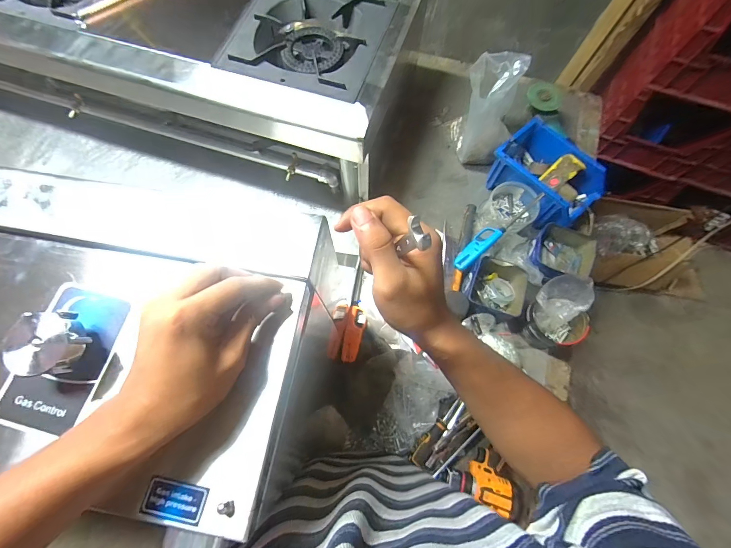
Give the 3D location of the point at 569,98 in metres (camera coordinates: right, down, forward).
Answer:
(0.661, -0.567, 1.025)

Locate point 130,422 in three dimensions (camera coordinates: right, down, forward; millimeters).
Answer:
(-148, 93, 200)

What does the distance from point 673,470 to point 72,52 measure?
249.5 centimetres

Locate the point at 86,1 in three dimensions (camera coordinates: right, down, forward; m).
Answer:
(-0.619, -0.604, 0.703)

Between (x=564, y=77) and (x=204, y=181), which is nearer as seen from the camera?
(x=204, y=181)

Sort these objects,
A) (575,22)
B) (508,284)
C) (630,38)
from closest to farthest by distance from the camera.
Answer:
(508,284) < (630,38) < (575,22)

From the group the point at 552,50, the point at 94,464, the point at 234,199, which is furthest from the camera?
the point at 552,50

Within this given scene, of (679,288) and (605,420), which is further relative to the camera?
(679,288)

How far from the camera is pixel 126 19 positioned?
2.203ft

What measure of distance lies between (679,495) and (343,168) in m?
1.990

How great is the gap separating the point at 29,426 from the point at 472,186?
950 millimetres

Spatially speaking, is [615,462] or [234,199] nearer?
[615,462]

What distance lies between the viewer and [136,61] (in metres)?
0.635

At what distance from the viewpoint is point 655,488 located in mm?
1402

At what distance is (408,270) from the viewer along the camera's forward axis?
23.2cm

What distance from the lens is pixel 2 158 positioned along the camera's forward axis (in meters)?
0.931

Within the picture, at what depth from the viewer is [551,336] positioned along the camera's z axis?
2.367ft

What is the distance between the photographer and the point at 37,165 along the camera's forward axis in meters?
0.924

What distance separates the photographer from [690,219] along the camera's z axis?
1.583m

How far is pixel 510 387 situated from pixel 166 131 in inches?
38.89

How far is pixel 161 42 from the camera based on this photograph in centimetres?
64.1

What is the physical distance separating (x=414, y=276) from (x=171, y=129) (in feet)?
2.968

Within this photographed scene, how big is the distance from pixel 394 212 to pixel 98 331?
277 mm
